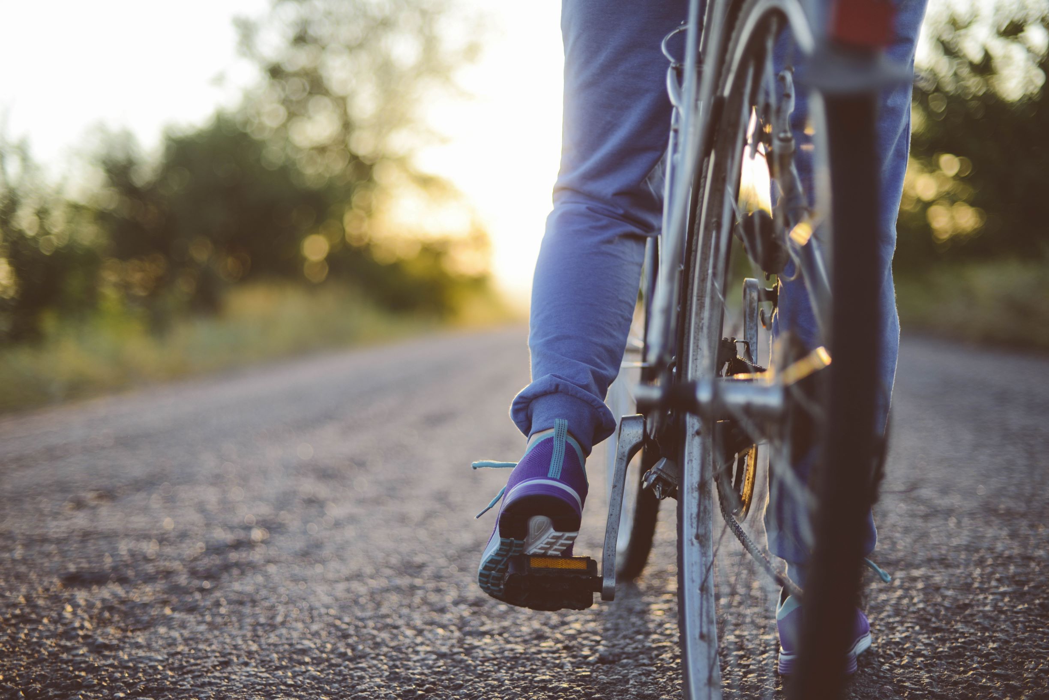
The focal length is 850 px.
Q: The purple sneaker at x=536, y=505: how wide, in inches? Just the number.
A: 4.4
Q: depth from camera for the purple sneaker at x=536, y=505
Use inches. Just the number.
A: 30.0
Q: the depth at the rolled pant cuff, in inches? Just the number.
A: 32.3
